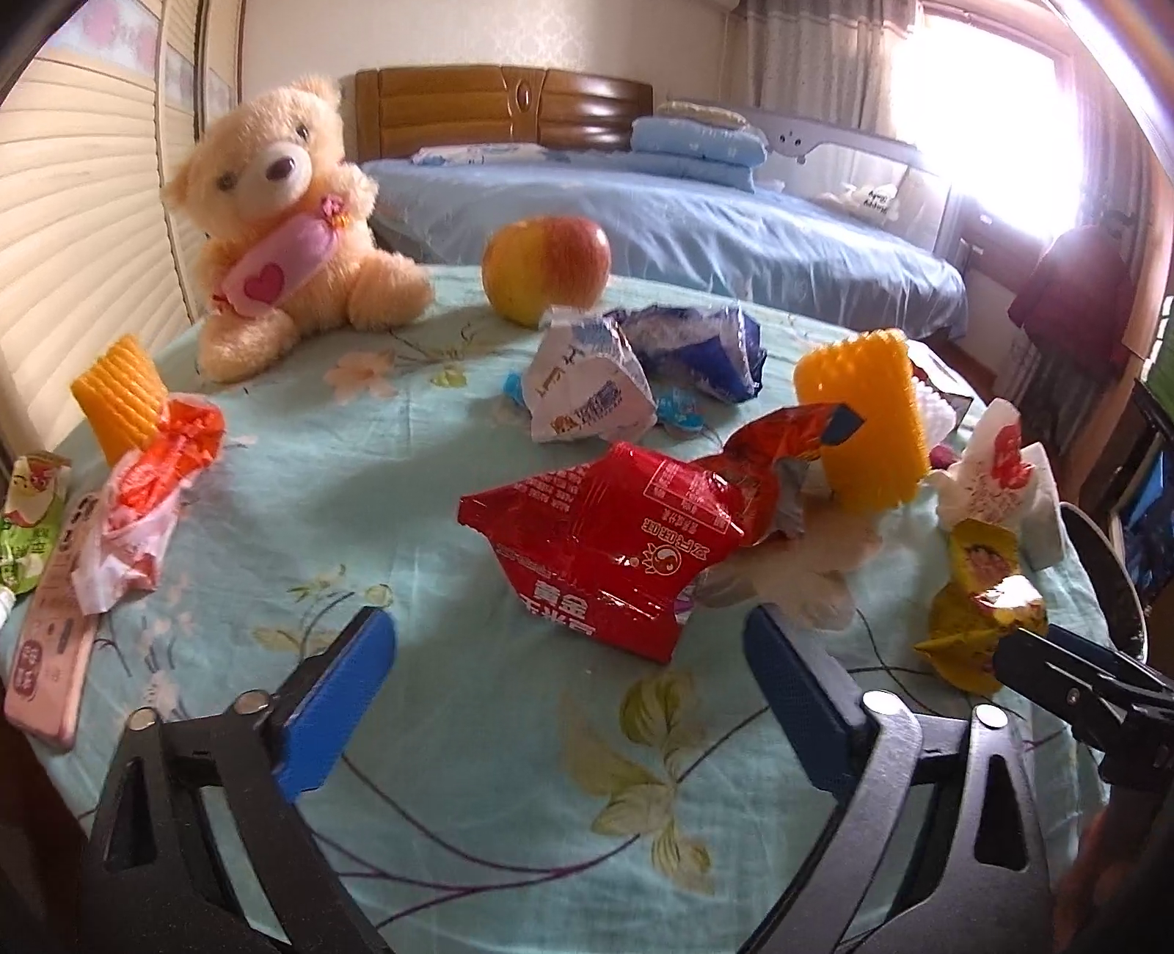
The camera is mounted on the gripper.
Q1. Estimate depth: the blue wrapper at pixel x=715, y=352. Answer in a sentence.
A1. The blue wrapper at pixel x=715, y=352 sits 23.0 cm from the camera.

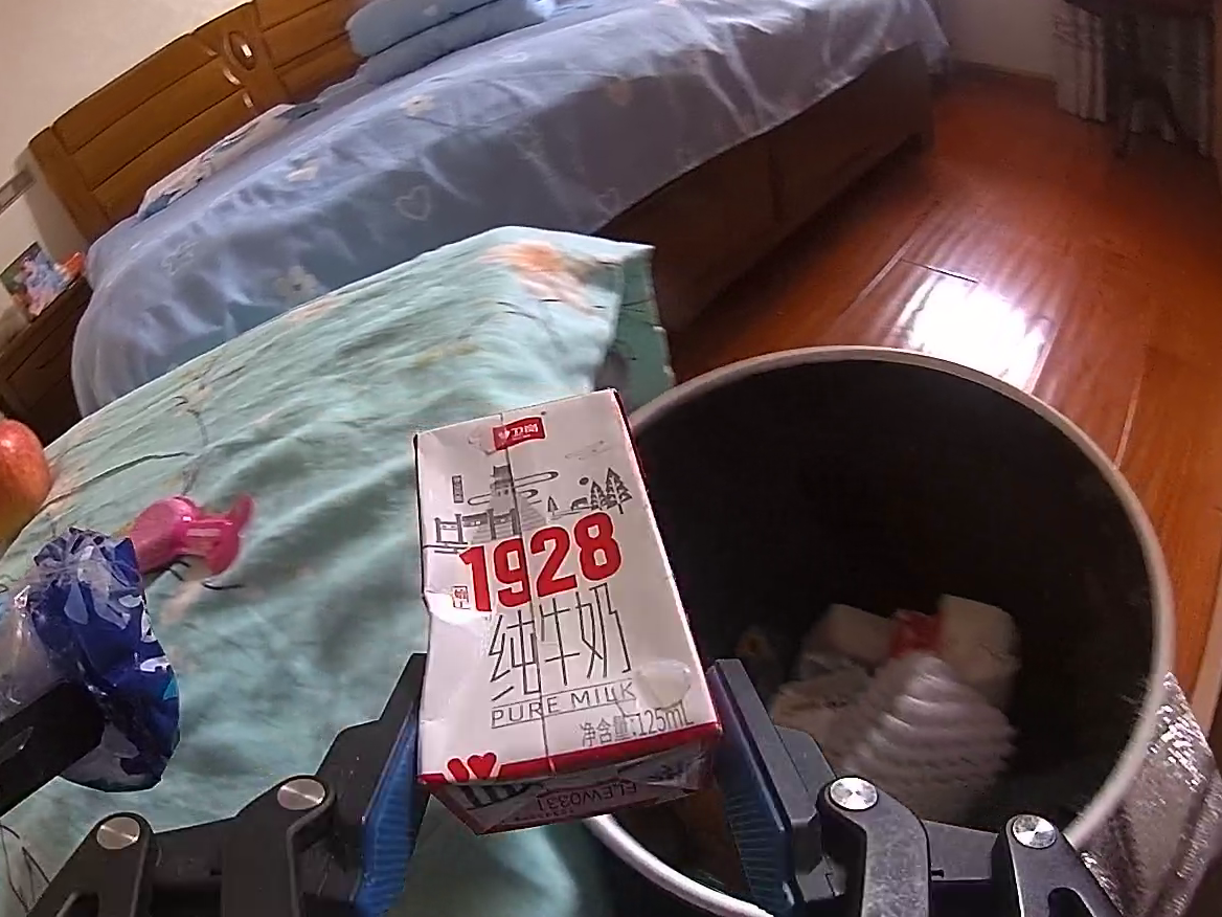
Q2. Estimate depth: the trash bin. Answer in a sentence.
A2. The trash bin sits 26.3 cm from the camera.

